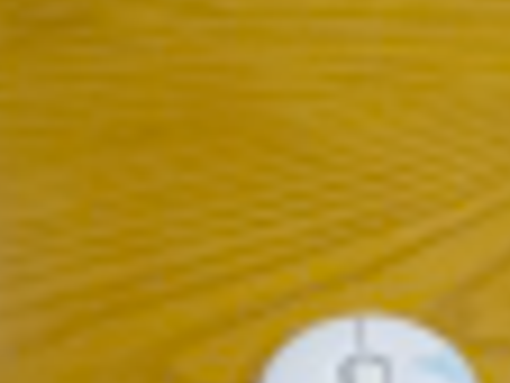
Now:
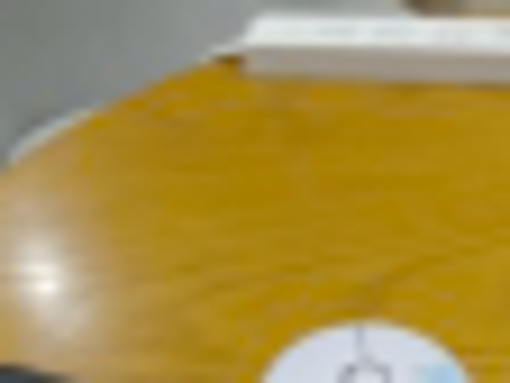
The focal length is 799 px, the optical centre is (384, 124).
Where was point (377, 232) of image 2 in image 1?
out of view
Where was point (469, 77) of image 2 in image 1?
out of view
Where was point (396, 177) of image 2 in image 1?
out of view
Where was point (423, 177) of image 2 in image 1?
out of view
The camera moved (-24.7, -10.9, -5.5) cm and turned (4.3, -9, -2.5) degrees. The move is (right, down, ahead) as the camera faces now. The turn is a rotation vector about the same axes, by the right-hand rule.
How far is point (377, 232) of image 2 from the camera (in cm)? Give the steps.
Same point in image 1: out of view, so can't triangulate
Depth: about 46.7 cm
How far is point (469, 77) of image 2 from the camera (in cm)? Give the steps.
Same point in image 1: out of view, so can't triangulate
Depth: about 58.2 cm
